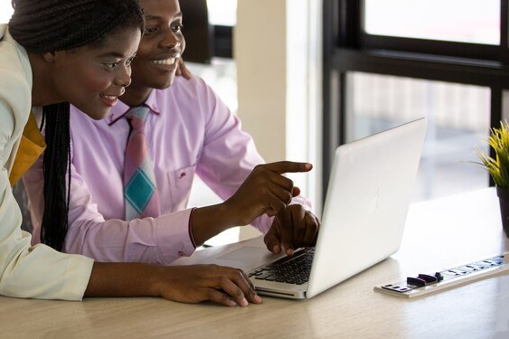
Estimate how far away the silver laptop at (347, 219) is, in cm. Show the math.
Edges: (239, 267), (425, 118)
Actual size ≈ 37.3 cm
Size in pixels = √((425 − 239)² + (267 − 118)²) = 238 px
Focal length ≈ 1960 px
Depth = focal length × actual size / size in pixels = 1960 × 37.3 / 238 = 307.2 cm
